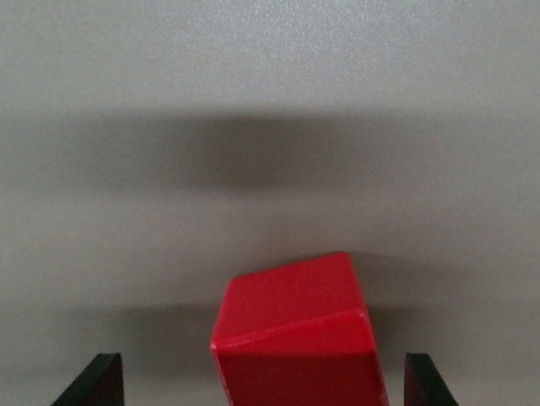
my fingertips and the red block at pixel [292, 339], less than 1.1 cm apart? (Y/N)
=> N
